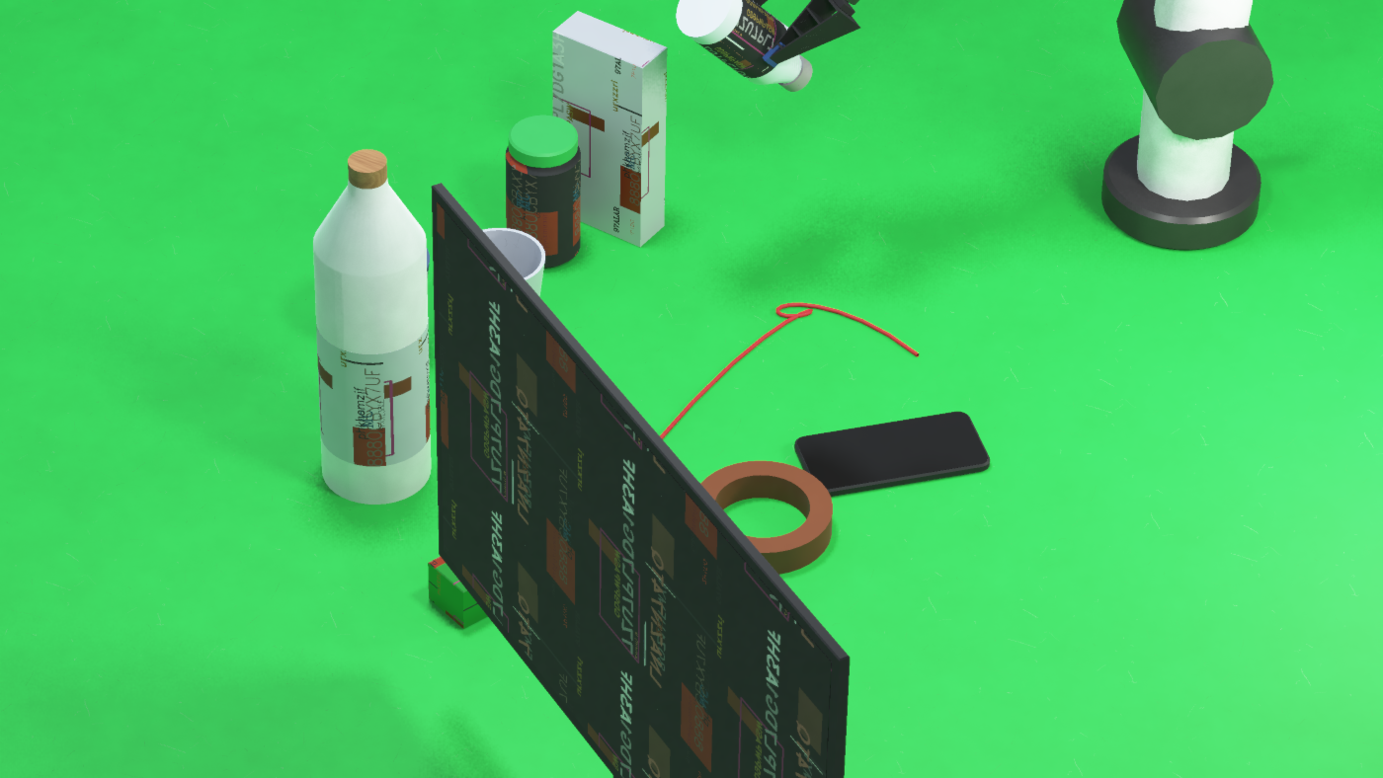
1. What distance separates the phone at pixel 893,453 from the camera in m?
4.10 meters
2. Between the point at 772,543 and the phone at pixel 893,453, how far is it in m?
0.16 meters
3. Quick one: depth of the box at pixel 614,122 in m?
4.26 meters
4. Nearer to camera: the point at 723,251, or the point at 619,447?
The point at 619,447
